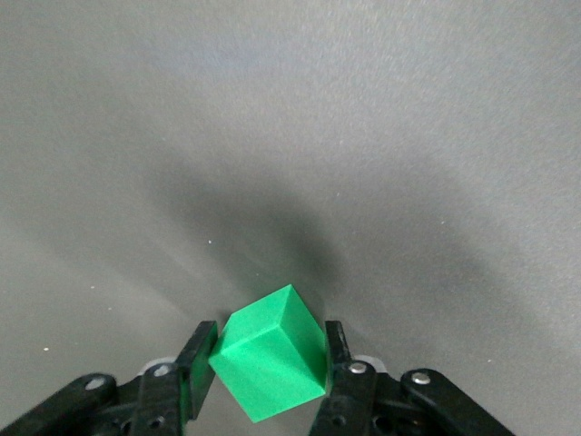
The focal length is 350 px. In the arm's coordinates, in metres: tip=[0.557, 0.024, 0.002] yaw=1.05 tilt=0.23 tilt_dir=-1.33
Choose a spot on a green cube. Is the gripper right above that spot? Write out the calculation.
Green cube: pixel (267, 358)
Going straight down, the gripper lands at: (271, 355)
Error right in the picture ≈ 0.005 m
Error up in the picture ≈ 0.017 m
Picture right, in the arm's axes = (cos(yaw), sin(yaw)) = (cos(1.05), sin(1.05)) = (0.498, 0.867)
Picture up, in the arm's axes = (-sin(yaw), cos(yaw)) = (-0.867, 0.498)
Move = error right × picture right + error up × picture up = 0.005 × (0.498, 0.867) + 0.017 × (-0.867, 0.498) = (-0.012, 0.013) m
Target = tip + move = (0.557, 0.024) + (-0.012, 0.013) = (0.545, 0.037) m
Distance to move = √((-0.012)² + 0.013²) = 0.018 m
Lined up (within 0.02 m)? 0.018 < 0.02, so yes
